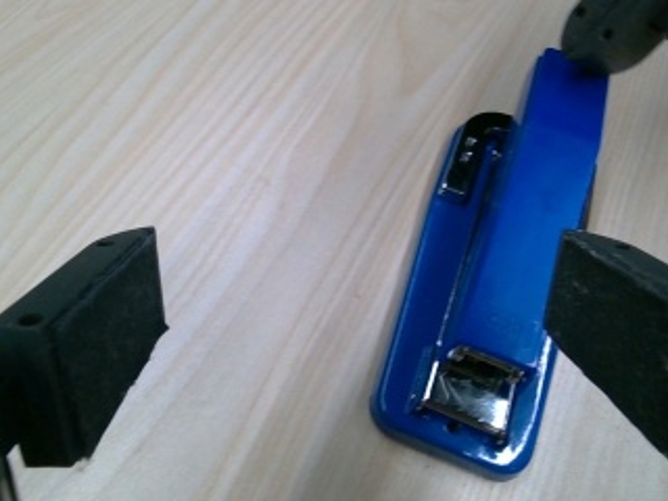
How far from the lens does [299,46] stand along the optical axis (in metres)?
0.225

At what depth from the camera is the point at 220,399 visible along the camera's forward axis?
14.5 centimetres

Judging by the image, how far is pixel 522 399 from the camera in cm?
13.5

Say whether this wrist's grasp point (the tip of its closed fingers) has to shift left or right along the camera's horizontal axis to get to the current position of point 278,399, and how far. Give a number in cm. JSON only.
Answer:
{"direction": "left", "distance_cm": 2.5}

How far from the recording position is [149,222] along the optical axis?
17.5 centimetres

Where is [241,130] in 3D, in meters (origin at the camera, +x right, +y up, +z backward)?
(-0.041, 0.053, -0.198)

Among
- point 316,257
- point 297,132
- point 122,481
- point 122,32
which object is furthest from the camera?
point 122,32

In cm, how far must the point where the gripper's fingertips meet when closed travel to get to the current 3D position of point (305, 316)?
5.5

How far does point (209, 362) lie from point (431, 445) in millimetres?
75

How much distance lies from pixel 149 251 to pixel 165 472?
0.269ft

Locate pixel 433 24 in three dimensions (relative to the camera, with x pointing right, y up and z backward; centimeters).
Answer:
(5.1, 11.8, -23.6)

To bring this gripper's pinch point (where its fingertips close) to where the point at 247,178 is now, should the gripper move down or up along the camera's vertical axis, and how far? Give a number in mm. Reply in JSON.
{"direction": "up", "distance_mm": 32}

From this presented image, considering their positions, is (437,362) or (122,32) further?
(122,32)

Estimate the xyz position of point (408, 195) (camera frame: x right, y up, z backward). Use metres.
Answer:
(0.030, 0.023, -0.185)

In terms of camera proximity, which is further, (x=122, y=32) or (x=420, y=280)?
(x=122, y=32)

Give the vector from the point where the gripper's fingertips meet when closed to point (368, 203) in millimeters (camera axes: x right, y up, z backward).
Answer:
(6, 21, -71)

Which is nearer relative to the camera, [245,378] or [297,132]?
[245,378]

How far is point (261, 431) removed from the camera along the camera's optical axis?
0.141 metres

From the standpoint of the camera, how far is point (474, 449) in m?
0.131

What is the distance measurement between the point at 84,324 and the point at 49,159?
0.502 feet

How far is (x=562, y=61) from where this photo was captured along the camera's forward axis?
0.513ft

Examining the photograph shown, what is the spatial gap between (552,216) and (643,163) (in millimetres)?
97

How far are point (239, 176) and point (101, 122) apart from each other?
7.0 cm

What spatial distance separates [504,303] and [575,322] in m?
0.038

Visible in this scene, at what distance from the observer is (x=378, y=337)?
0.514ft

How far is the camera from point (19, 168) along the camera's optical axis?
0.607ft

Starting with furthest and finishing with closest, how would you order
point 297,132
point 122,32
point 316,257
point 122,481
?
point 122,32
point 297,132
point 316,257
point 122,481
